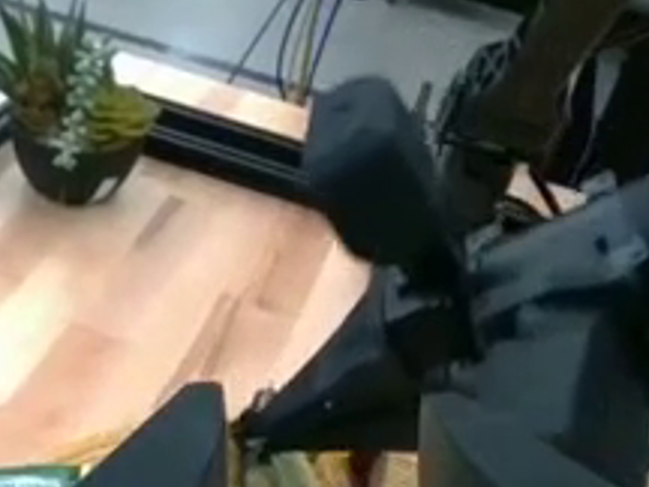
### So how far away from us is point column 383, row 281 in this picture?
Maybe 31.6 centimeters.

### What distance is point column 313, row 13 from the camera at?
I'd say 127.9 centimeters.

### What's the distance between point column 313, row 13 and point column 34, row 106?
Roughly 66.8 centimeters.

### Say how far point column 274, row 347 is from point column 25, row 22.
Estimated: 29.2 centimeters.

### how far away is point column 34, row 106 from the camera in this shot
Maybe 67.1 centimeters.

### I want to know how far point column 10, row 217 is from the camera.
Roughly 67.6 centimeters.

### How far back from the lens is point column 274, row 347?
Looks like 62.9 centimeters.

